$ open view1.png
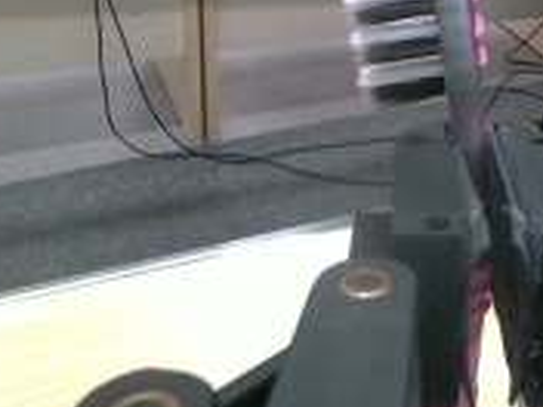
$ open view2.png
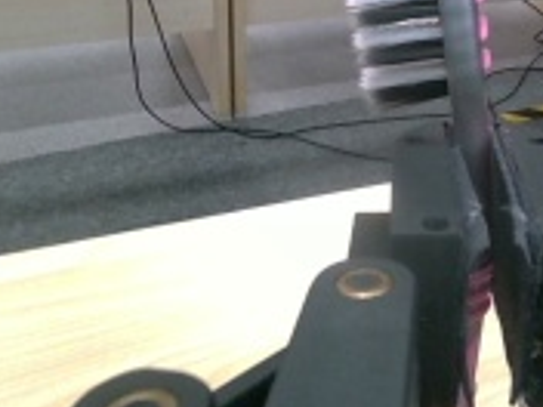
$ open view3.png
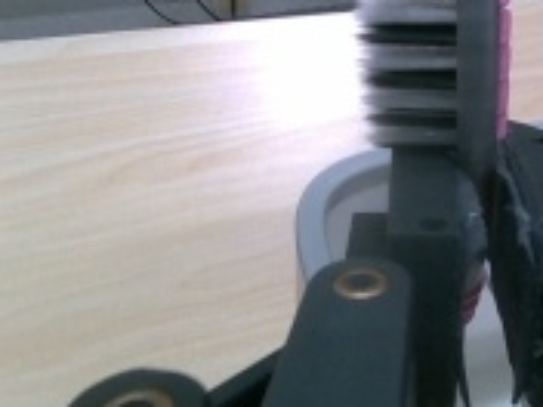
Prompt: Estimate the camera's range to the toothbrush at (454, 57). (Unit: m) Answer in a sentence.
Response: Its depth is about 0.09 meters.

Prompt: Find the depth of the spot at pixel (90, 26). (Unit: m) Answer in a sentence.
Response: The camera is 1.51 meters from the spot at pixel (90, 26).

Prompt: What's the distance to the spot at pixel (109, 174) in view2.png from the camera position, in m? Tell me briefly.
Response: 1.52 meters, roughly.

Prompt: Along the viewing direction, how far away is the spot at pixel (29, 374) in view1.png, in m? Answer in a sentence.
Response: The camera is 0.39 meters from the spot at pixel (29, 374) in view1.png.

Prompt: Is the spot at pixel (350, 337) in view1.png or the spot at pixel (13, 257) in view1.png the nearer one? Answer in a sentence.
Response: Pretty sure it's the spot at pixel (350, 337) in view1.png.

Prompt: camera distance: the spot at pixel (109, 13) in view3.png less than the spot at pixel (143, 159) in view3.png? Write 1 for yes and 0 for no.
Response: 0

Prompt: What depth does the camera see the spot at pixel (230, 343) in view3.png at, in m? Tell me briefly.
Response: Roughly 0.25 meters from the viewpoint.

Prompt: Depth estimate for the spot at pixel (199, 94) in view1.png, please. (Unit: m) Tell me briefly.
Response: Estimated at 1.57 meters.

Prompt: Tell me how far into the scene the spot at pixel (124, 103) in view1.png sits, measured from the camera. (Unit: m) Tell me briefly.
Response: 1.61 meters or so.

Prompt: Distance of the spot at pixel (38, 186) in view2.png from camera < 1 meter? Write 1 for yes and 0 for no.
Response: 0

